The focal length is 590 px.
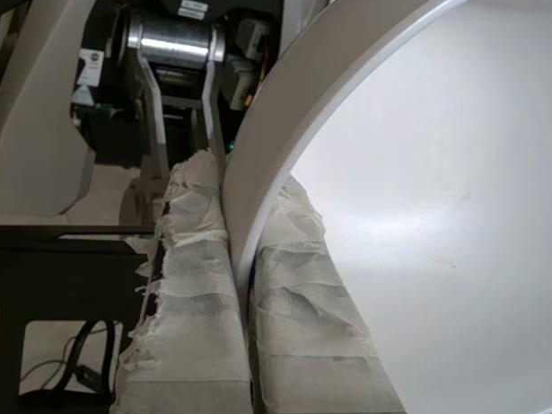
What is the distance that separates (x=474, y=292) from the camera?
0.589 ft

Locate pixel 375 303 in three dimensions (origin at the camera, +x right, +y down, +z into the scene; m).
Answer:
(0.028, 0.028, 0.175)

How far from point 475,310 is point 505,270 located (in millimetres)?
14

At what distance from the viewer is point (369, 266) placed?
0.576 feet

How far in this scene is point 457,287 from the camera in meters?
0.179

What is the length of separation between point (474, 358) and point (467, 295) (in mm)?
18

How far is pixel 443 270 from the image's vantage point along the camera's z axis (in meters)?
0.179

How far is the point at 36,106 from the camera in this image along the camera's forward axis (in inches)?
34.70

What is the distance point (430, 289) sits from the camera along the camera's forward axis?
17.8cm

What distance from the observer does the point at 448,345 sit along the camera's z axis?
17.7 centimetres

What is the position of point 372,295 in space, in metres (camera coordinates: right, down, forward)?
(0.027, 0.026, 0.175)

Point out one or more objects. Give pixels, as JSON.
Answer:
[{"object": "dish", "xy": [506, 177]}]

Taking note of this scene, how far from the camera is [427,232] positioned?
178 millimetres
